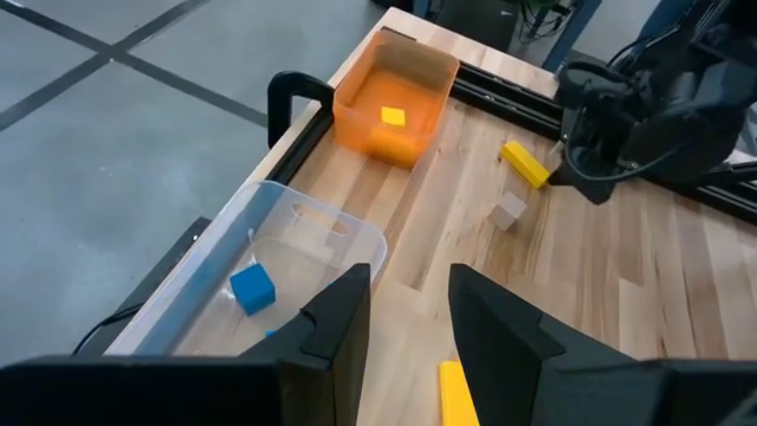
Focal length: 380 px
**Question:** In a y-up frame laid over the photo, is the y component of the offset vector from the blue cube at (251,288) toward the yellow cube at (393,117) negative or positive?
(1) negative
(2) positive
**Answer:** 2

**Question:** To push the yellow cube at (393,117) toward the blue cube at (251,288), should I put my hand on the right or left side of the yellow cube at (393,117), as seen from the camera?
(1) left
(2) right
**Answer:** 2

**Question:** Could a small leftward step, from the camera's view, help line the gripper up with the blue cube at (251,288)?
(1) yes
(2) no
**Answer:** 1

**Question:** With image rows numbered from the top starting at zero, is the row number of the yellow cube at (393,117) smaller than that of the blue cube at (251,288)?
(1) no
(2) yes
**Answer:** 2

